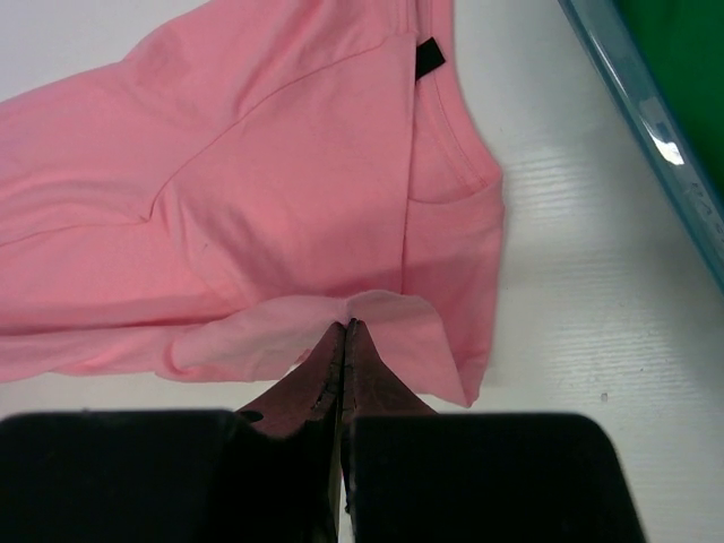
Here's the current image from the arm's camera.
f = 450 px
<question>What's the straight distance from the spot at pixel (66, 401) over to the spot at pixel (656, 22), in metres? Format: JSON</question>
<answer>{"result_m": 0.477}</answer>
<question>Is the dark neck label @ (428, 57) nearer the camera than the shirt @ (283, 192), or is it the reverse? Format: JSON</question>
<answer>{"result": "dark neck label"}</answer>
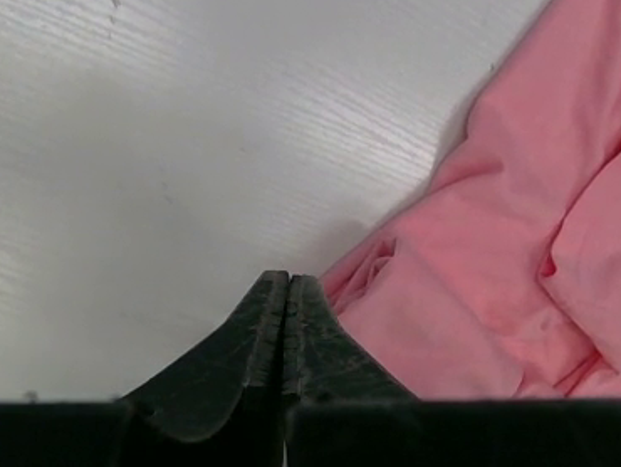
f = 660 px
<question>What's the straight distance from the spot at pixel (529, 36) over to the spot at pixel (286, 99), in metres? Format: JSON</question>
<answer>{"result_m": 0.129}</answer>
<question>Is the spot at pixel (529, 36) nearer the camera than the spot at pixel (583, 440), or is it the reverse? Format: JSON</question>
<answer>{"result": "spot at pixel (583, 440)"}</answer>
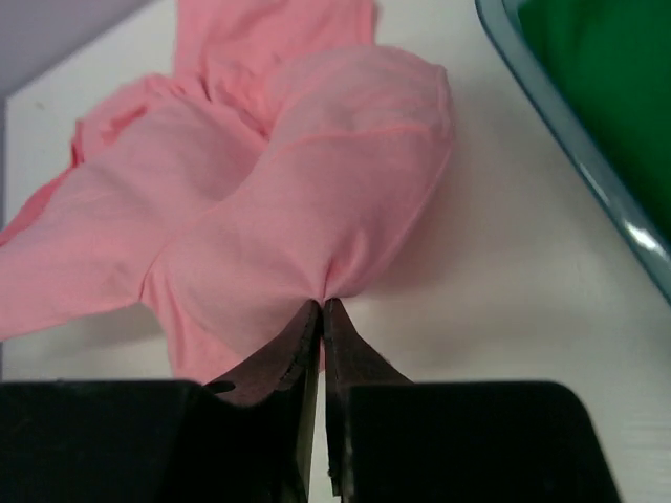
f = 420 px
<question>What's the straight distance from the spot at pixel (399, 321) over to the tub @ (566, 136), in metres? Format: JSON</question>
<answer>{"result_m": 0.179}</answer>
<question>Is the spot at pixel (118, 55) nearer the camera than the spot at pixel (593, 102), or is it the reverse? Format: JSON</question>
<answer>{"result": "spot at pixel (593, 102)"}</answer>
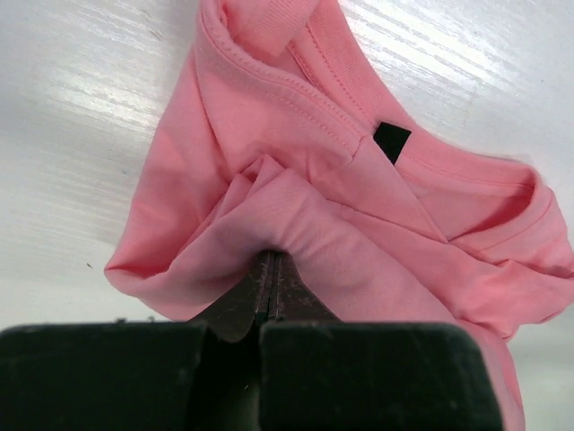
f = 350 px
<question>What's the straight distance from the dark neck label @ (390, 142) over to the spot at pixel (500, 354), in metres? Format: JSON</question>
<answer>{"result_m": 0.159}</answer>
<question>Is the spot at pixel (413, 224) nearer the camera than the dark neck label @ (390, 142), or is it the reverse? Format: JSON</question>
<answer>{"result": "dark neck label @ (390, 142)"}</answer>
